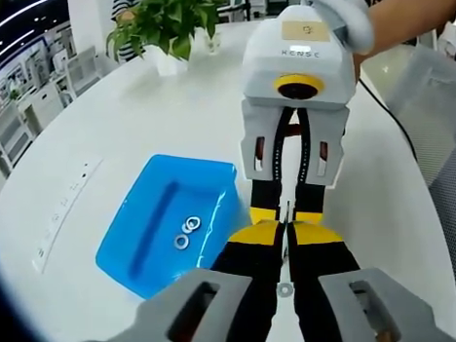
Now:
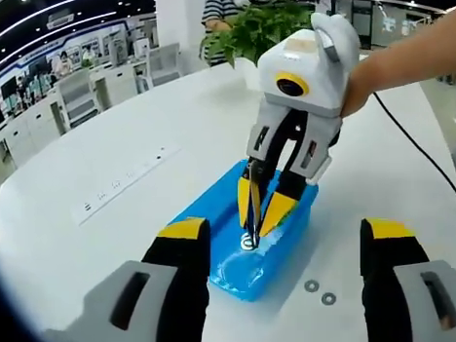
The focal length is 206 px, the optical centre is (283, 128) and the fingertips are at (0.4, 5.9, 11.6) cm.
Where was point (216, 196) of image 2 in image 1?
[138, 200]
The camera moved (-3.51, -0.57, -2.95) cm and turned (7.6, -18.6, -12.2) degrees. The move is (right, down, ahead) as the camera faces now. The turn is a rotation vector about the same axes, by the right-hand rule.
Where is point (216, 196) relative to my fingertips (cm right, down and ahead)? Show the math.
In image 1: (138, 200)
Lens distortion: too large to triangulate
Estimated depth: about 25.3 cm
Right of the camera: about -8.9 cm
Down from the camera: about 9.0 cm
From the fingertips = (right, down, depth) - fingertips = (-8.9, 9.0, 25.3) - (0.4, 5.9, 11.6) = (-9.3, 3.1, 13.7) cm
Between the fingers? no
